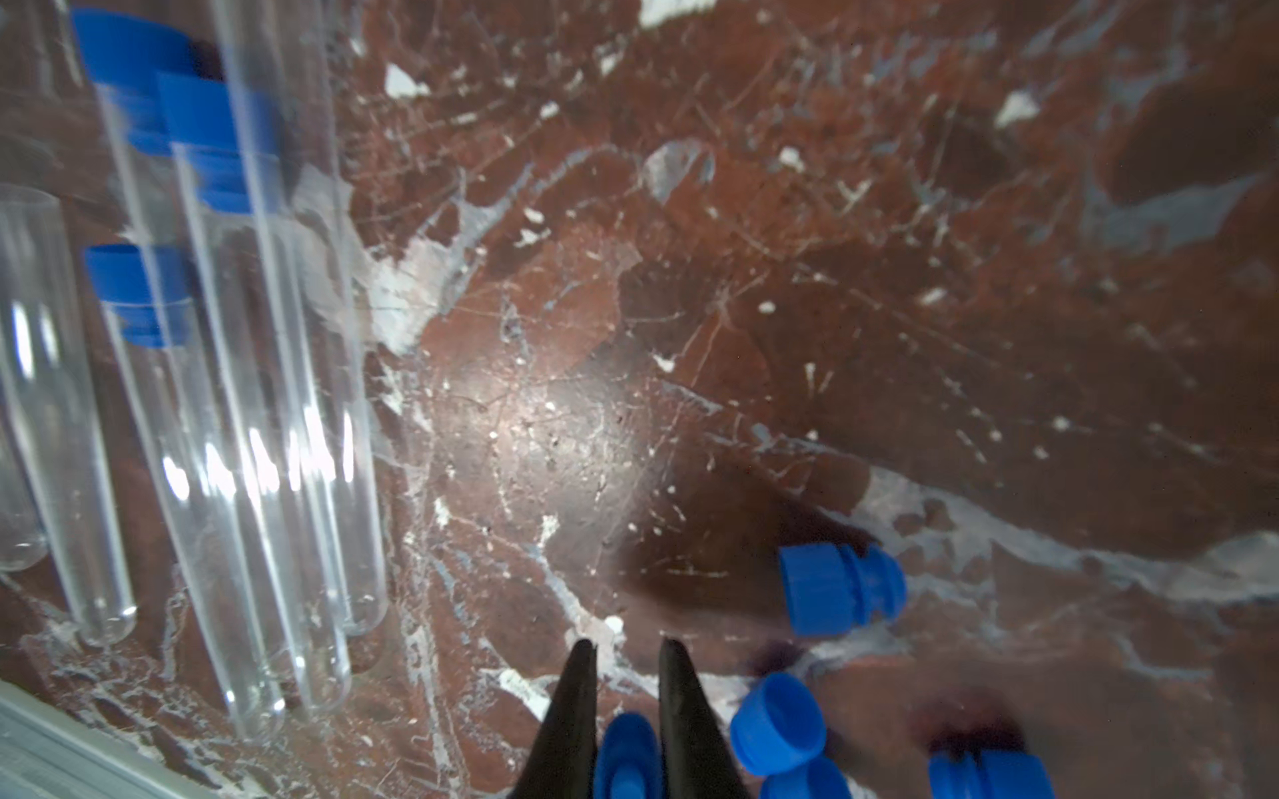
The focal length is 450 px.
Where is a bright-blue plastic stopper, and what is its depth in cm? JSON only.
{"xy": [846, 586], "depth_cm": 8.0}
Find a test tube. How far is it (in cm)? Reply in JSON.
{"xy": [175, 347], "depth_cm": 11.6}
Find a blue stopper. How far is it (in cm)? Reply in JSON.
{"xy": [779, 725], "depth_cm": 9.6}
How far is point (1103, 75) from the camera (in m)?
0.060
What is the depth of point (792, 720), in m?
0.097
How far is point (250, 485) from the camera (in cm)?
12.7
